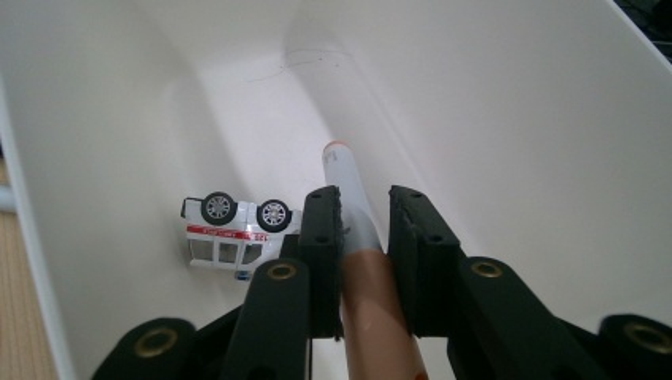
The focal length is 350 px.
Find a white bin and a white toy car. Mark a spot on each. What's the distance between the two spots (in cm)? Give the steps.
White bin: pixel (493, 100), depth ≈ 18.2 cm
White toy car: pixel (236, 230), depth ≈ 17.8 cm
Difference across the image ≈ 15.1 cm
Depth difference = 18.2 − 17.8 = 0.4 cm
Total distance = √(difference across the image² + depth difference²) = √(15.1² + 0.4²) = 15.1 cm
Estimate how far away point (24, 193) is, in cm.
6.7
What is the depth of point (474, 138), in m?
0.202
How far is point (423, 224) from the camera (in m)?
0.076
